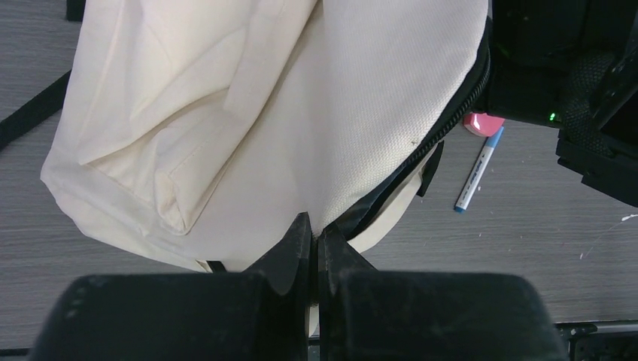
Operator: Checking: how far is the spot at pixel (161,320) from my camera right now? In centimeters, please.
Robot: 3.1 cm
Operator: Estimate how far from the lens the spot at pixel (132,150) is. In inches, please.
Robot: 13.4 in
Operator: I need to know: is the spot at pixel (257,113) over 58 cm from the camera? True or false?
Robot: False
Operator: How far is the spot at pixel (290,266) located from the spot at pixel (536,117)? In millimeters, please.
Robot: 186 mm
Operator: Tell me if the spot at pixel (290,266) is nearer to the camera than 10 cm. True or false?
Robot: True
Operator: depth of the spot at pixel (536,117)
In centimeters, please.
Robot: 19.4 cm
